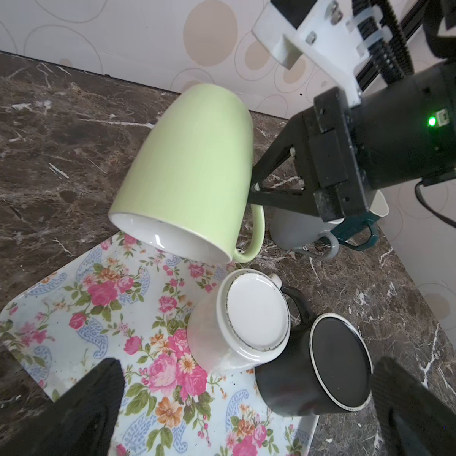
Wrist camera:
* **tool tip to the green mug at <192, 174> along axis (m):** 0.09
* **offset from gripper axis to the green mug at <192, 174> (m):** left: 0.03 / up: 0.05
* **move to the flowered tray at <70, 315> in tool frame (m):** left: 0.16 / down: 0.09 / forward: 0.12
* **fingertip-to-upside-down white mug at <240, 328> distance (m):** 0.13
